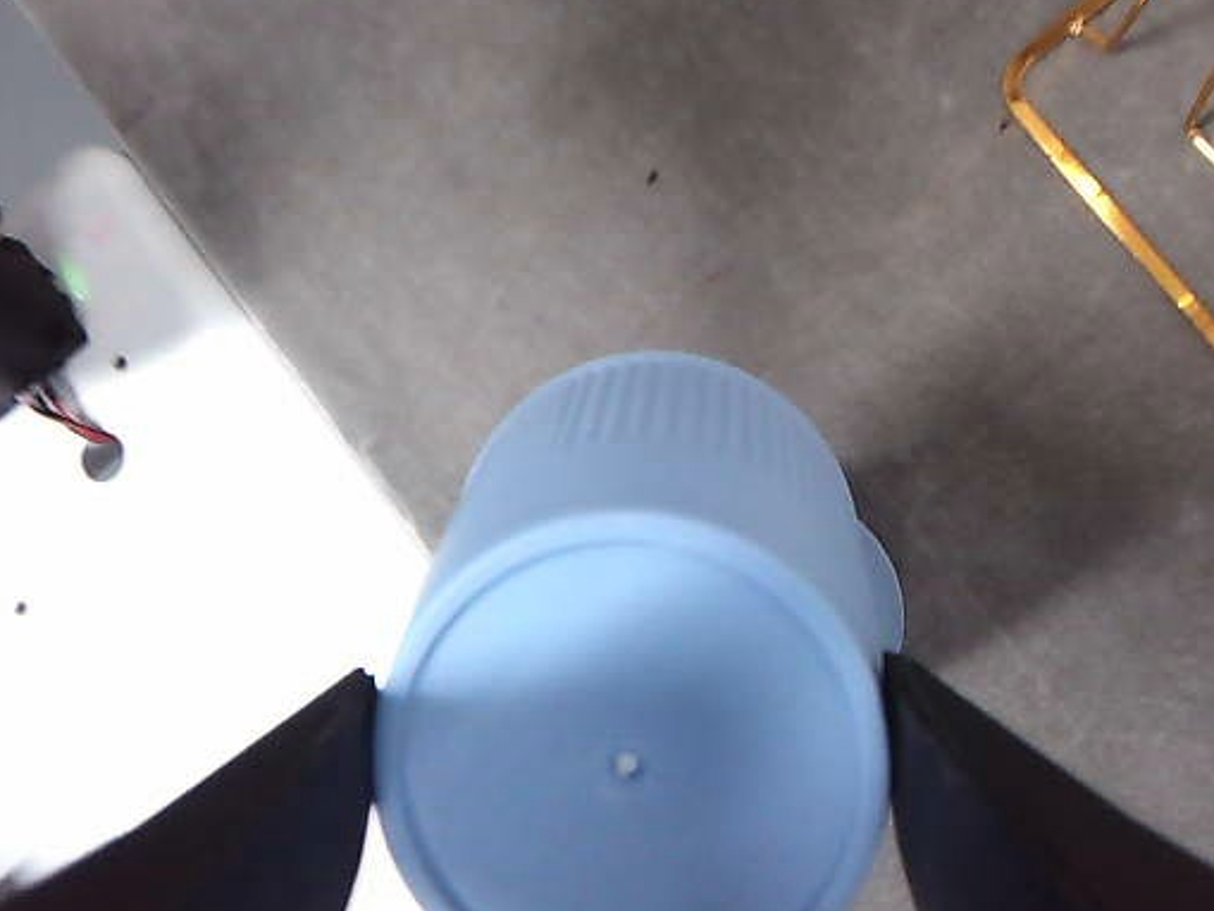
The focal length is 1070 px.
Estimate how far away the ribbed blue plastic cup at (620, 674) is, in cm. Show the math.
True size ≈ 5.5 cm
Edge pixels: (423, 593), (890, 786)
Apparent size = √((890 − 423)² + (786 − 593)²) = 505 px
Depth = focal length × true size ÷ apparent size = 1070 × 5.5 ÷ 505 = 11.7 cm
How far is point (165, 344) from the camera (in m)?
0.43
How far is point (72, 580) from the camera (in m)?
0.43
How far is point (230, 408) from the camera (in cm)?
42.1
